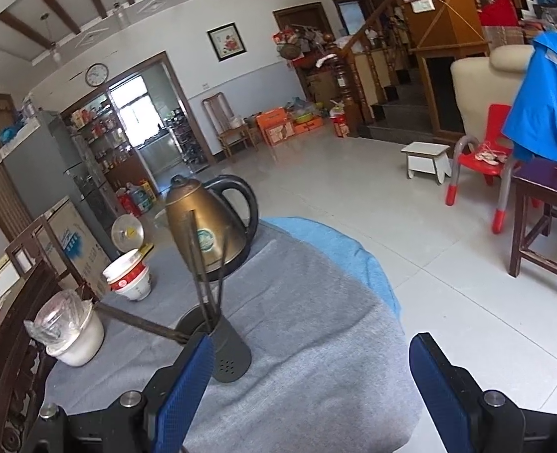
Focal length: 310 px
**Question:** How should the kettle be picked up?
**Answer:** Grip it by its black handle and keep it upright in case there is hot water inside.

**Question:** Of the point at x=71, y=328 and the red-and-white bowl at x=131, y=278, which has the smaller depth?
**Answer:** The point at x=71, y=328

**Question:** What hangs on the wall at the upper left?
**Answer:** A round clock

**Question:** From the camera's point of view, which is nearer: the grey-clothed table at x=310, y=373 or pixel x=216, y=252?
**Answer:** The grey-clothed table at x=310, y=373

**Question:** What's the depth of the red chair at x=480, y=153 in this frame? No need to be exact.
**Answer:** 1.31 m

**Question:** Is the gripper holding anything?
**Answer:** No, there is nothing between its two fingers.

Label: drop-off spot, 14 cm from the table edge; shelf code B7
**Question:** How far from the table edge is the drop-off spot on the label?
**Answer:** 14 cm

